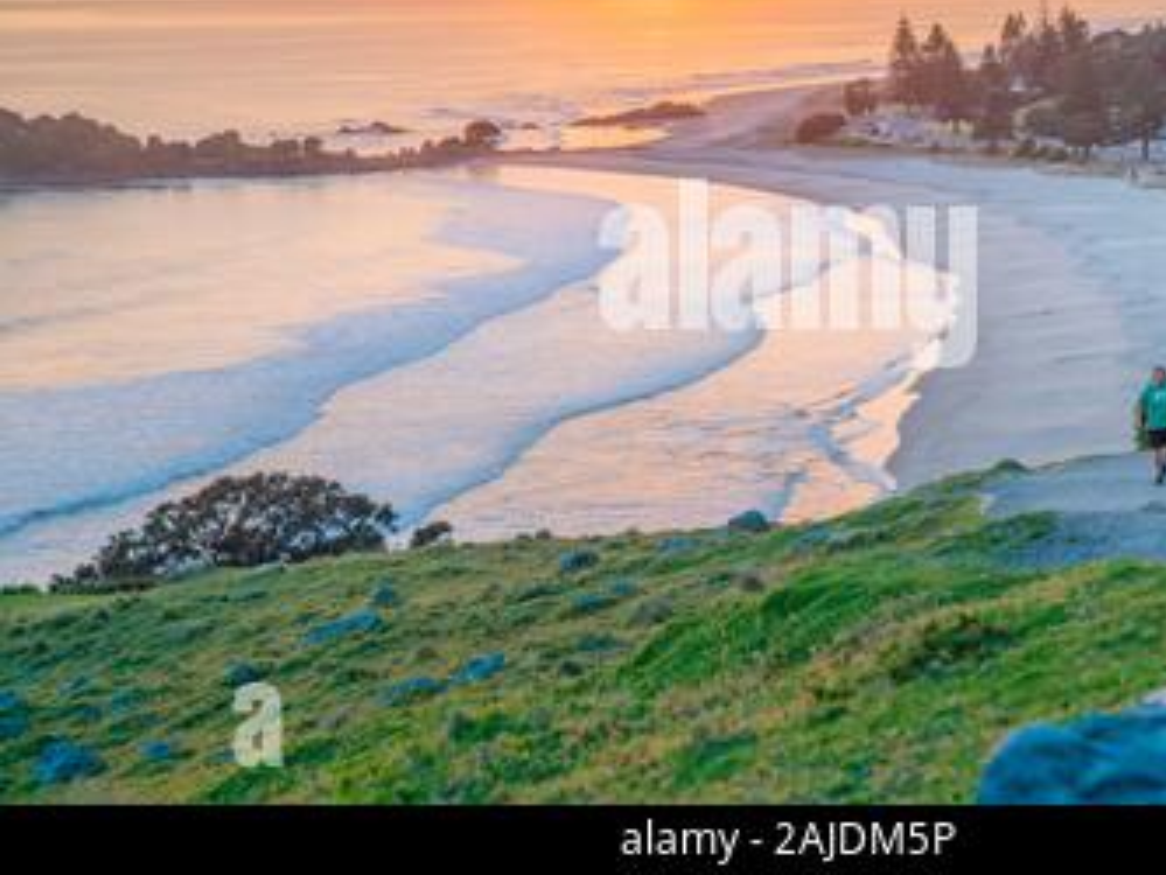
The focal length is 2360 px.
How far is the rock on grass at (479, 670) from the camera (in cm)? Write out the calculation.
Edges: (453, 678), (505, 658)
Actual size ≈ 41.7 cm
Apparent size = √((505 - 453)² + (678 - 658)²) = 56 px
Distance from the camera = focal length × actual size / apparent size = 2360 × 41.7 / 56 = 1757.4 cm
